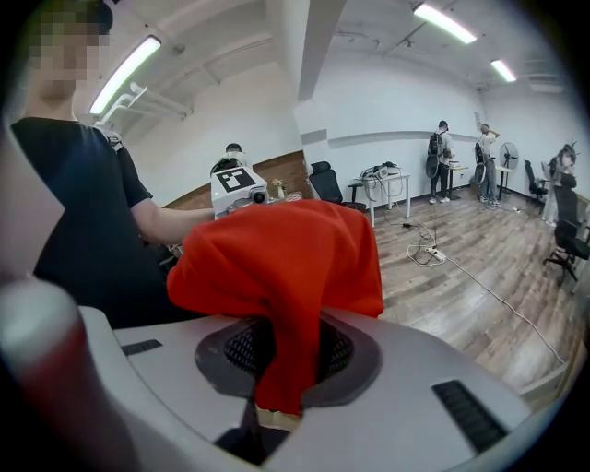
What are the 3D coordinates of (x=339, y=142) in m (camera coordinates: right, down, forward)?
(0.729, -1.495, 1.963)

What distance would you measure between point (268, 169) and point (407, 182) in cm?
234.1

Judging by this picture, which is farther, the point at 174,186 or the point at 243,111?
the point at 174,186

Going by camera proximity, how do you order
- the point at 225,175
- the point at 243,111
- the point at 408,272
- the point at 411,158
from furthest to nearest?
the point at 411,158, the point at 243,111, the point at 408,272, the point at 225,175

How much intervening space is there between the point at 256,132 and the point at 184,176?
61.83 inches

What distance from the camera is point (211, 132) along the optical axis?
1.83 meters

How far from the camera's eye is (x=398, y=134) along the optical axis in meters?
1.84

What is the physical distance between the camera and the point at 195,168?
6.793ft

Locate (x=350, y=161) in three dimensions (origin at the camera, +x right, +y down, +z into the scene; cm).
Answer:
(94.3, -122.5, 209.8)

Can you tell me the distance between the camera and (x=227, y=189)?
202 millimetres

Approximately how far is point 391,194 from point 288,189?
2.05 m

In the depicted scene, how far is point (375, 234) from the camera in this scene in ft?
6.29

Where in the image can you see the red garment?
[286, 267]

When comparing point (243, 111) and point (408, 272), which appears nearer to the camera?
point (408, 272)

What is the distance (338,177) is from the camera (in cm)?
219.9

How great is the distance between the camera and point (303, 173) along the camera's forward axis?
7.722 ft

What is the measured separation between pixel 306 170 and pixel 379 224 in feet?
5.13

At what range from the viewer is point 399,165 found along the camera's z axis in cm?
209.8
